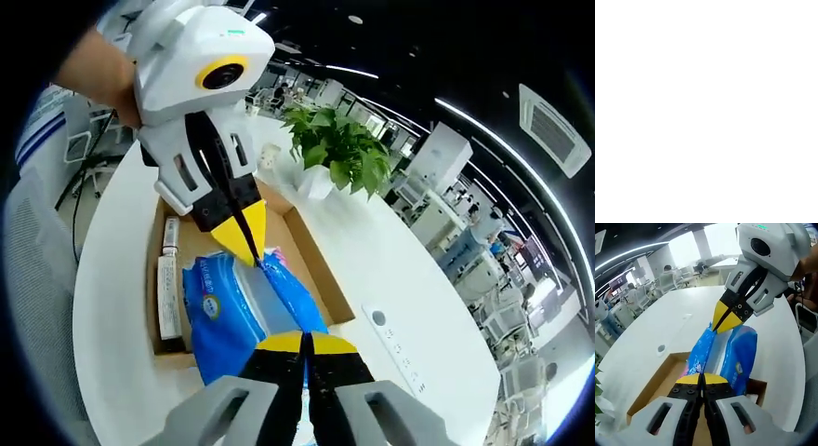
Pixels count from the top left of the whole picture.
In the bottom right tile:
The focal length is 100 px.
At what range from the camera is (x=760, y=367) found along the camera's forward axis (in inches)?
10.39

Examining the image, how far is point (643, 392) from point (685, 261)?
5431 millimetres

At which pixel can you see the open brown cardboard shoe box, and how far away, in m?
(651, 392), 0.248 m

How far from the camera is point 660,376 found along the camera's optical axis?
28.5cm

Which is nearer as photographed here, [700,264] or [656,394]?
[656,394]

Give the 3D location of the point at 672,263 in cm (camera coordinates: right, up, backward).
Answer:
(-180.2, 387.8, -412.9)

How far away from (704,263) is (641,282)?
283.0 centimetres

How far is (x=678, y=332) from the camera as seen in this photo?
0.467 metres

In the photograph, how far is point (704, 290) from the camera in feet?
2.560

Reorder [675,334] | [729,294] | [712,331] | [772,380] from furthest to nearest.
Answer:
[675,334] > [772,380] > [712,331] > [729,294]

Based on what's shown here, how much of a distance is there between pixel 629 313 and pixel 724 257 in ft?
14.280

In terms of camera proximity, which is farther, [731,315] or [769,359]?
[769,359]

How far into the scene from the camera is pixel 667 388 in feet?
0.875

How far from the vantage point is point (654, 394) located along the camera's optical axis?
25.2 cm

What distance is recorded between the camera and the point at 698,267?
144.10 inches

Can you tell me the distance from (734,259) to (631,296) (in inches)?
140.42

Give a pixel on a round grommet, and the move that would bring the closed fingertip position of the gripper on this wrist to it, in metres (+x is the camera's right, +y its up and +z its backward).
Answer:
(660,348), offset (-0.198, -0.019, -0.292)

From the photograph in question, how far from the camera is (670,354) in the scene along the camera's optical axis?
1.059ft

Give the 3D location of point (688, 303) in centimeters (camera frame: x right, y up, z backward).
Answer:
(-12.8, 21.8, -66.3)

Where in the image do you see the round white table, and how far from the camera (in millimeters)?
[667,324], 537 millimeters
